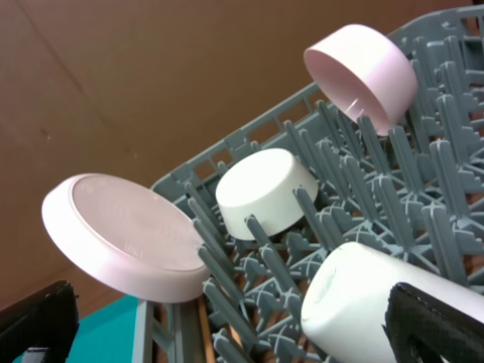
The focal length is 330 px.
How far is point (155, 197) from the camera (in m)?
0.399
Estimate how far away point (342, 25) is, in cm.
56.3
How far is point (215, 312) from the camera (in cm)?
33.6
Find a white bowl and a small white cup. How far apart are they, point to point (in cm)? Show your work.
White bowl: pixel (120, 231), depth: about 29.3 cm
Small white cup: pixel (358, 66), depth: about 27.8 cm
Difference across the image: about 25.2 cm
Depth difference = 29.3 - 27.8 = 1.5 cm
Distance = sqrt(difference across the image^2 + depth difference^2) = sqrt(25.2^2 + 1.5^2) = 25.2 cm
